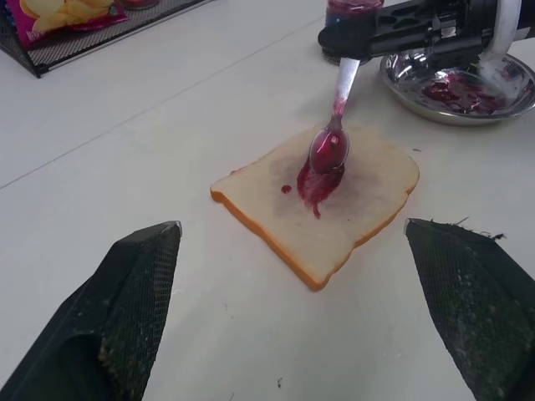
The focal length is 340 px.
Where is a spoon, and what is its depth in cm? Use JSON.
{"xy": [329, 146], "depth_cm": 23.5}
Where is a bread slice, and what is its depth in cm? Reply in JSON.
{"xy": [314, 242], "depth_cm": 22.2}
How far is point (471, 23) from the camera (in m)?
0.201
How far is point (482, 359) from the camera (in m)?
0.068
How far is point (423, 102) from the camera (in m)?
0.323
